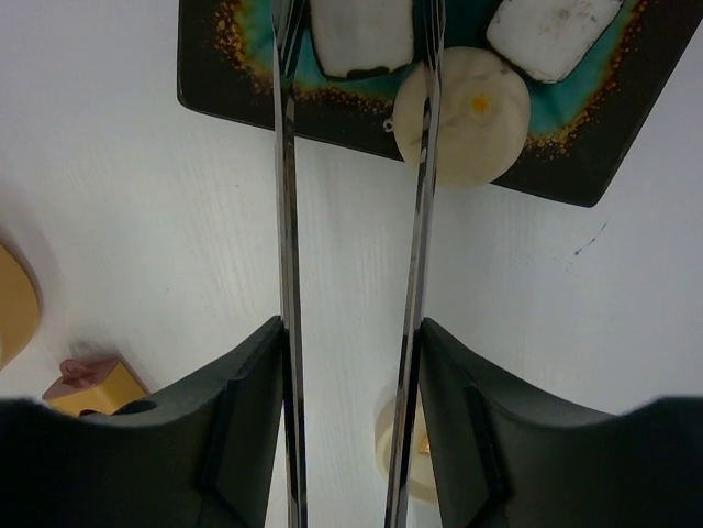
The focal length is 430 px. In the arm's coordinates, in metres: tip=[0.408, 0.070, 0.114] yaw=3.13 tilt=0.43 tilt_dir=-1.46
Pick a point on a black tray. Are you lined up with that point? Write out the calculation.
Black tray: pixel (589, 116)
Going straight down, the gripper lands at: (363, 222)
Offset right in the picture ≈ 0.105 m
Offset up in the picture ≈ 0.059 m
Picture right, in the arm's axes = (cos(yaw), sin(yaw)) = (cos(3.13), sin(3.13)) = (-1.000, 0.012)
Picture up, in the arm's axes = (-sin(yaw), cos(yaw)) = (-0.012, -1.000)
Move = offset right × picture right + offset up × picture up = 0.105 × (-1.000, 0.012) + 0.059 × (-0.012, -1.000) = (-0.106, -0.058) m
Target = tip + move = (0.408, 0.070) + (-0.106, -0.058) = (0.302, 0.012) m
Distance to move = √((-0.106)² + (-0.058)²) = 0.121 m
Lined up (within 0.02 m)? 0.121 ≥ 0.02, so no
